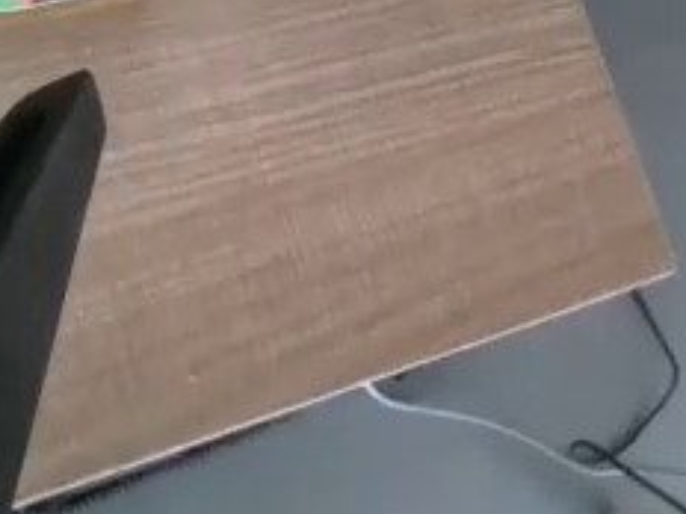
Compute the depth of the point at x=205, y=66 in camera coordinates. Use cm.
Maybe 26.2cm.

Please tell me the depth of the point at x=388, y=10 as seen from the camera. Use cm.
I'd estimate 27.5cm.

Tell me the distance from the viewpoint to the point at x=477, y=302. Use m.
0.268m, roughly.

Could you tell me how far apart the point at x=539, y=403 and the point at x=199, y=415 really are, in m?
It comes to 0.870m.

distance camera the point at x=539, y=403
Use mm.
Roughly 1074mm.

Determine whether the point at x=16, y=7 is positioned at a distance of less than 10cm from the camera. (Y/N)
N

